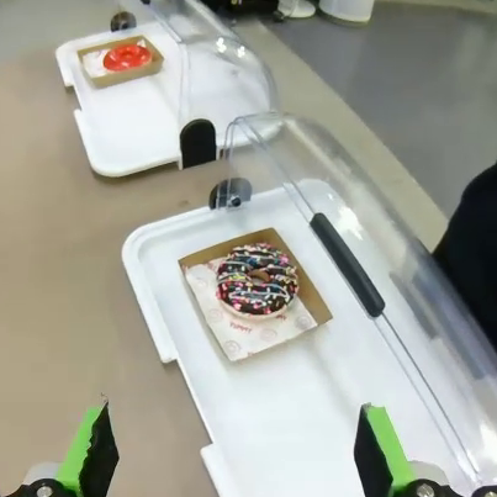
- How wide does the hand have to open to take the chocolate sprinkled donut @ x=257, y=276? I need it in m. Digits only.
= 0.090
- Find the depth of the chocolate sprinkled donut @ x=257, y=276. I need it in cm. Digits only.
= 50.2
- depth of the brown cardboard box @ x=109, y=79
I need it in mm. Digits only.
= 721
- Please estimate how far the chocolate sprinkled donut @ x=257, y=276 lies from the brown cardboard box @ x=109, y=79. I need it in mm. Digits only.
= 492
